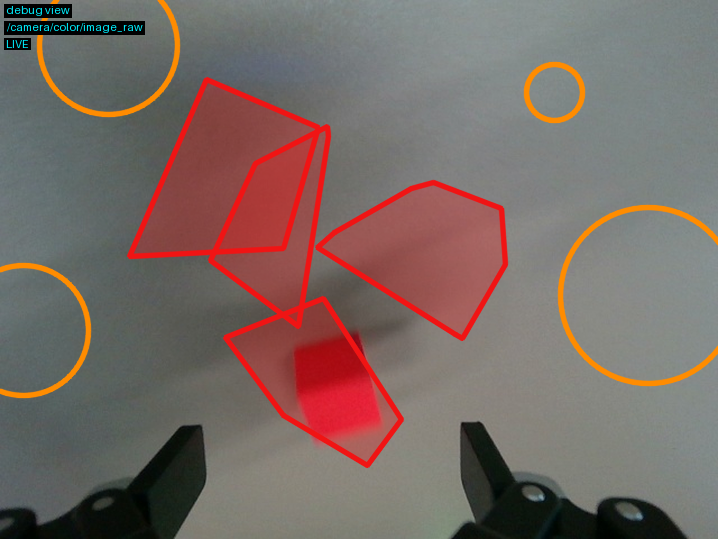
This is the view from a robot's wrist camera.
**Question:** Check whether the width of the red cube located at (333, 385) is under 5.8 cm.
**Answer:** Yes

